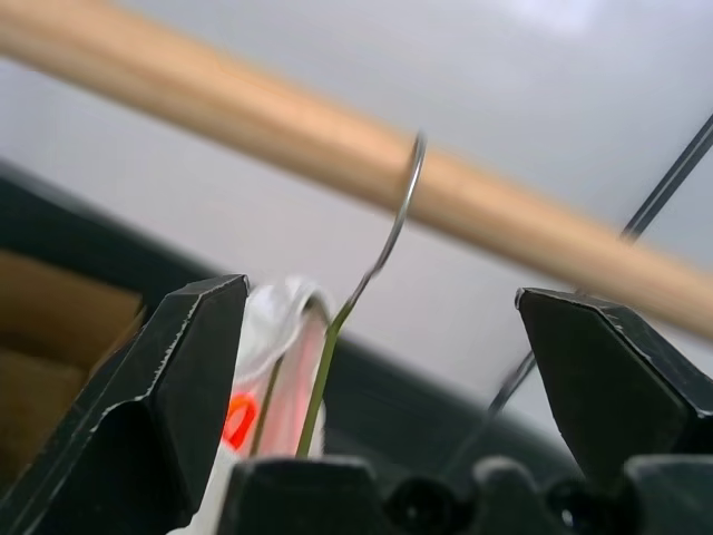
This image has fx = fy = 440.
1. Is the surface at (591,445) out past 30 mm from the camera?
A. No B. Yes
B. Yes
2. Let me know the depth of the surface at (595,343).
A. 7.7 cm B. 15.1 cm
A. 7.7 cm
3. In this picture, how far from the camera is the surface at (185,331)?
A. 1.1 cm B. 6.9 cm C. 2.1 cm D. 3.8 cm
B. 6.9 cm
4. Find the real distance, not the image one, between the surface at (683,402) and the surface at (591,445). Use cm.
2.1 cm
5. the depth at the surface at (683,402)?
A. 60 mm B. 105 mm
A. 60 mm
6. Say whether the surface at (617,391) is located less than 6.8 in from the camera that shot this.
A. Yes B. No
A. Yes
